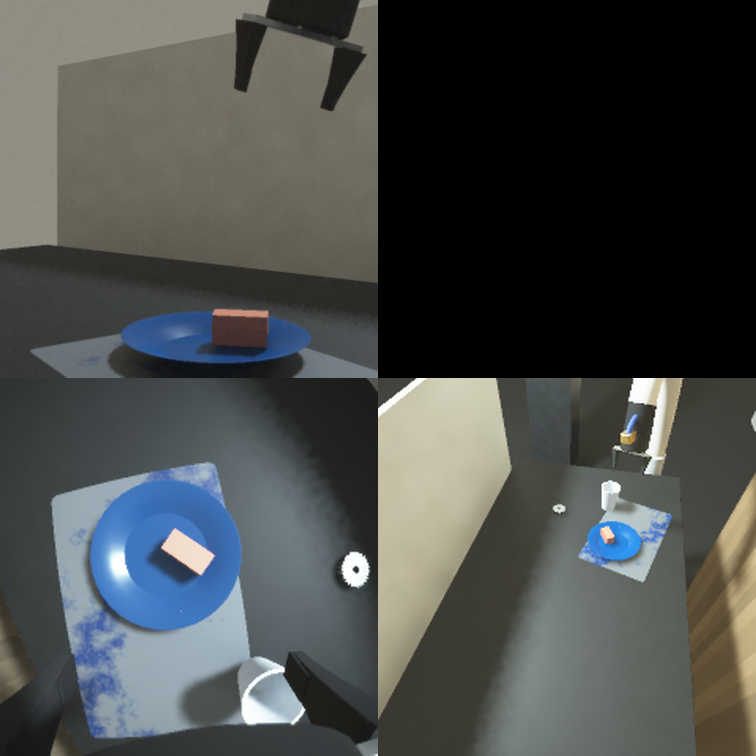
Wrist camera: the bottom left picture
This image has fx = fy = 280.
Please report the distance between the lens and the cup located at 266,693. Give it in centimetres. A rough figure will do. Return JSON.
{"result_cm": 31}
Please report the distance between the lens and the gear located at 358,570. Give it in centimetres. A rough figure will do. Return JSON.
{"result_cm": 32}
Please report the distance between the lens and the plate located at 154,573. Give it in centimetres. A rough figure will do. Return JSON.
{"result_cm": 33}
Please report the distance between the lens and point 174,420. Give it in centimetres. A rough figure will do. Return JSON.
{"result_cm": 35}
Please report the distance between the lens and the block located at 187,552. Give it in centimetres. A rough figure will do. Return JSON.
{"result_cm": 30}
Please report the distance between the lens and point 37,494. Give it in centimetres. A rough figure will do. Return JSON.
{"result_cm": 34}
